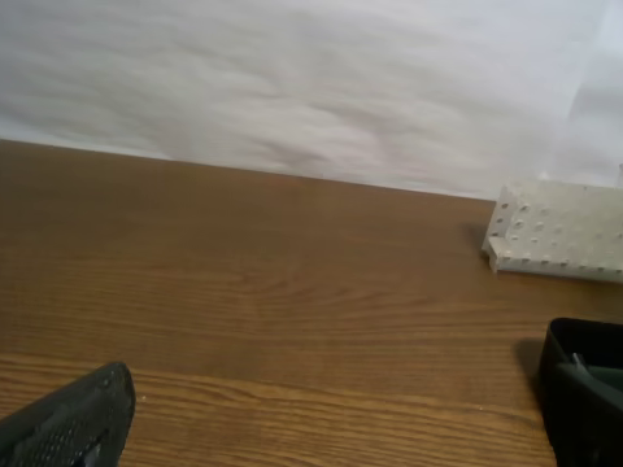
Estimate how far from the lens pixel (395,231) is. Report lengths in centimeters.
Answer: 52.3 cm
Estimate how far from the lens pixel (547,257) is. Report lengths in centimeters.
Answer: 45.5 cm
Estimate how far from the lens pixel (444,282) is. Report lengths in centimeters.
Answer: 43.8 cm
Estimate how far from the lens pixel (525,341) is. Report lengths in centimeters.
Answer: 36.6 cm
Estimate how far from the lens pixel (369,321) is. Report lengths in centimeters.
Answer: 37.5 cm
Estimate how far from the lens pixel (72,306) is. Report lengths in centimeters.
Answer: 36.2 cm
